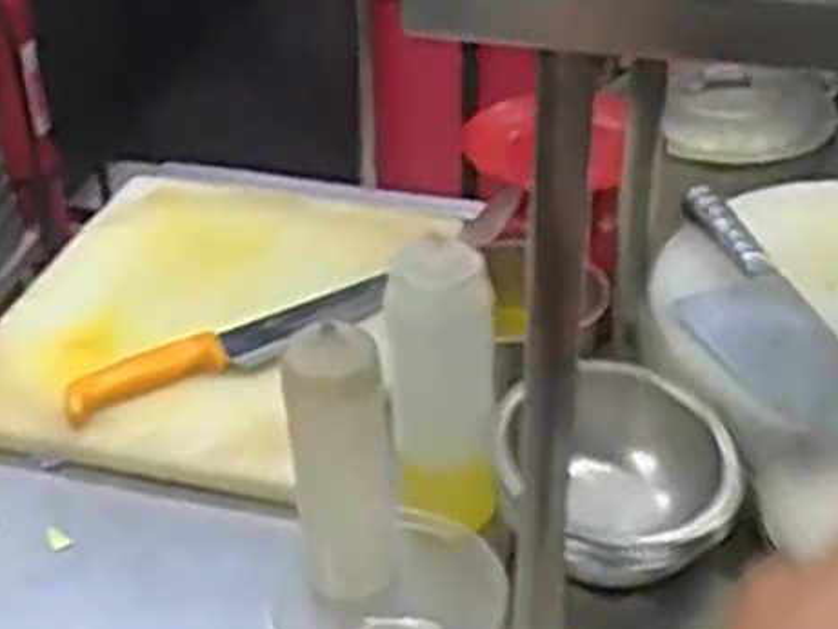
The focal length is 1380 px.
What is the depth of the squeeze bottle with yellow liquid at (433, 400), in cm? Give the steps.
Opposite edges: (437, 234), (442, 515)
Actual size ≈ 18.6 cm
Apparent size = √((442 − 437)² + (515 − 234)²) = 281 px
Depth = focal length × actual size ÷ apparent size = 1380 × 18.6 ÷ 281 = 91.3 cm
